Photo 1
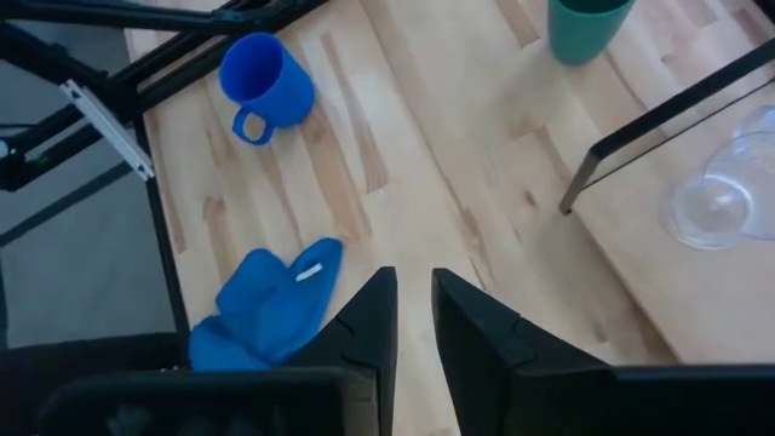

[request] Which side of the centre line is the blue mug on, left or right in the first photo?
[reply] left
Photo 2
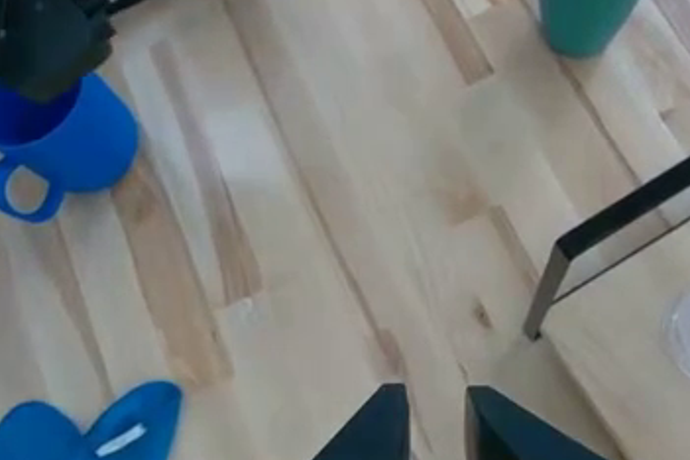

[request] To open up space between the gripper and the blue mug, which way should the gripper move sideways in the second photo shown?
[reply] right
